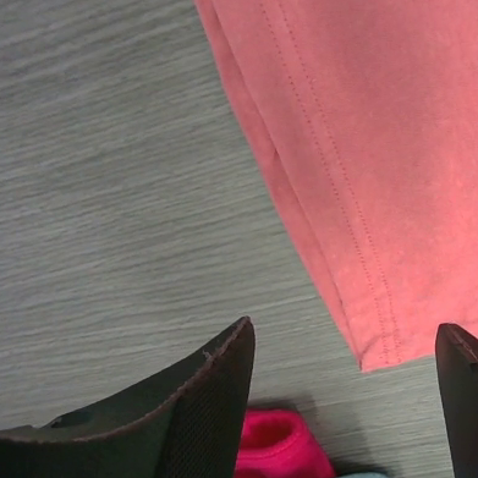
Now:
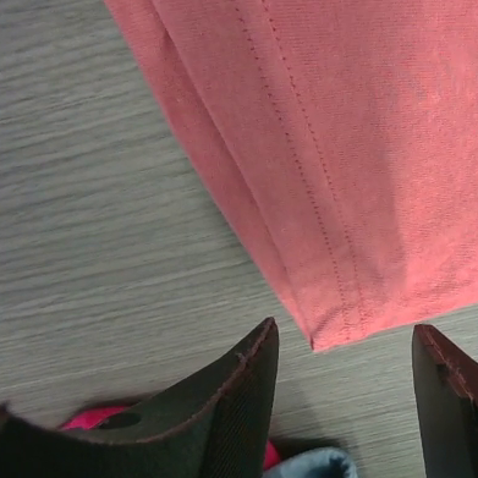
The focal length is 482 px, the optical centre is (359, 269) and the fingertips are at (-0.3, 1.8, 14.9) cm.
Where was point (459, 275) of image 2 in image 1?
[470, 314]
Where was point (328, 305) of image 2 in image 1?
[371, 332]
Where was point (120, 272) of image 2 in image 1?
[233, 300]
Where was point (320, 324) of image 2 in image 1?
[366, 348]
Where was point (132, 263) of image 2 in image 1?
[241, 294]
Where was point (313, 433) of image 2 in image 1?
[364, 458]
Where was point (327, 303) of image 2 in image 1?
[371, 331]
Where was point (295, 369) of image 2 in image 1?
[349, 392]
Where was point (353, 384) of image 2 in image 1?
[396, 411]
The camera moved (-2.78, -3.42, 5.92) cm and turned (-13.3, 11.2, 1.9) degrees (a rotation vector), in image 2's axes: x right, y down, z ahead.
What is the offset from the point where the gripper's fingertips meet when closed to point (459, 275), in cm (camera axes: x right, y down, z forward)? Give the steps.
In image 1: (470, 314)
Lens distortion: small
Without the rotation = (470, 314) rotated by (13.3, -11.2, -1.9) degrees = (373, 199)
Parallax in x = 373 - 459 = -86 px
Pixels from centre = 373 - 359 = 14 px
Depth = (focal length * move right - pixels from centre * move ahead) / parallax = (482 * (-2.78) - 14 * 5.92) / (-86) = (-1339.96 - 82.88) / (-86) = -1422.84 / (-86) = 16.5 cm
Right of the camera = (x - centre x) * depth / focal length = (459 - 359) * 16.5 / 482 = 3.4 cm
Down from the camera = (y - centre y) * depth / focal length = (275 - 269) * 16.5 / 482 = 0.2 cm
From the fingertips = (right, down, depth) - fingertips = (3.4, 0.2, 16.5) - (-0.3, 1.8, 14.9) = (3.7, -1.6, 1.6) cm
Between the fingers? no
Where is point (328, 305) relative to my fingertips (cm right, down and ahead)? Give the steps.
In image 1: (371, 332)
Lens distortion: small
Without the rotation = (371, 332) rotated by (13.3, -11.2, -1.9) degrees = (276, 220)
Parallax in y = 220 - 305 = -85 px
Pixels from centre = 220 - 269 = -49 px
Depth = (focal length * move down - pixels from centre * move ahead) / parallax = (482 * (-3.42) - (-49) * 5.92) / (-85) = (-1648.44 - (-290.08)) / (-85) = -1358.36 / (-85) = 16.0 cm
Right of the camera = (x - centre x) * depth / focal length = (328 - 359) * 16.0 / 482 = -1.0 cm
Down from the camera = (y - centre y) * depth / focal length = (305 - 269) * 16.0 / 482 = 1.2 cm
From the fingertips = (right, down, depth) - fingertips = (-1.0, 1.2, 16.0) - (-0.3, 1.8, 14.9) = (-0.7, -0.6, 1.1) cm
Between the fingers? maybe
